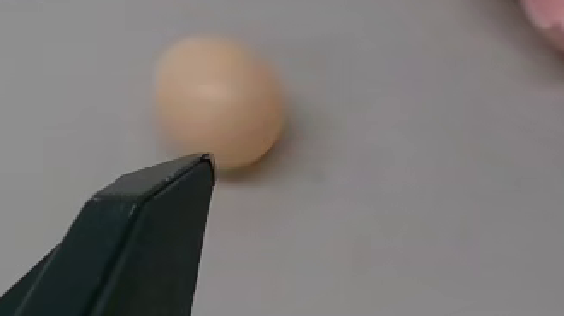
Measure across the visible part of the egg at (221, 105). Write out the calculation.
Real size ≈ 4.0 cm
Edge pixels: (154, 105), (287, 105)
Size in the image = 287 - 154 = 133 px
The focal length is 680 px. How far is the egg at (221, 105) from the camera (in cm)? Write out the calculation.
Depth = focal length · real size / size in the image = 680 · 4.0 / 133 = 20.5 cm
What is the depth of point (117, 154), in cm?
22.2
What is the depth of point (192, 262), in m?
0.092
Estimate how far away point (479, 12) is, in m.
0.261
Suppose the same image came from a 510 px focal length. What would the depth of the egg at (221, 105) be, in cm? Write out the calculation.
Depth = focal length · real size / size in the image = 510 · 4.0 / 133 = 15.3 cm
